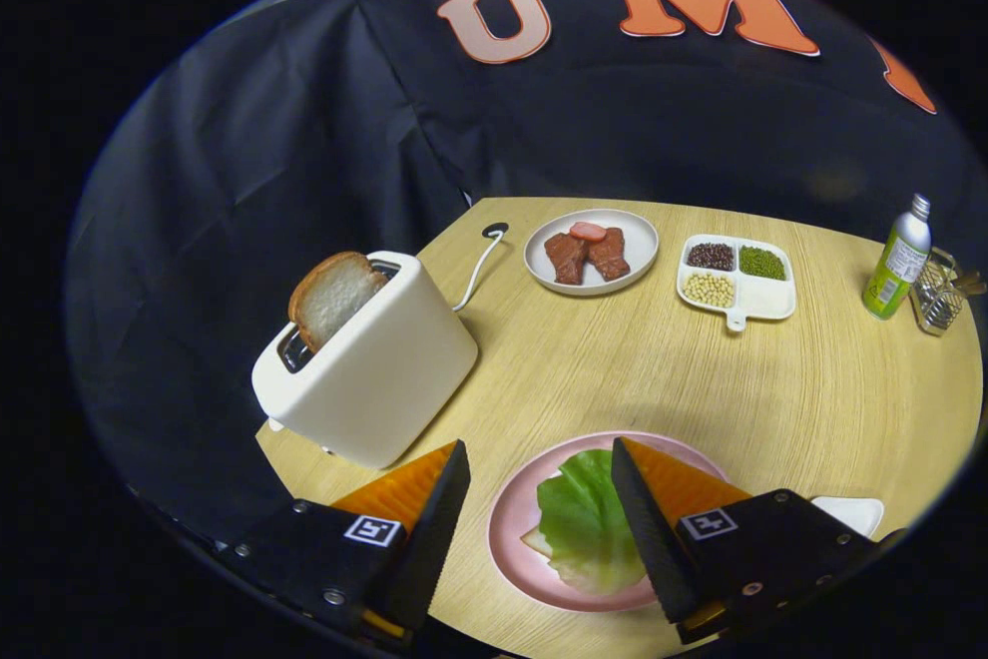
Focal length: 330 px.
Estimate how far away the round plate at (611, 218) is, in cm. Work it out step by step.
True size ≈ 20.9 cm
Opposite edges: (524, 252), (657, 252)
Apparent size = 657 − 524 = 133 px
Depth = focal length × true size / apparent size = 330 × 20.9 / 133 = 51.9 cm
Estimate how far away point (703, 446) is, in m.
0.249
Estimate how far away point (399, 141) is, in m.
0.797
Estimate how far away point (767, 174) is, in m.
0.443
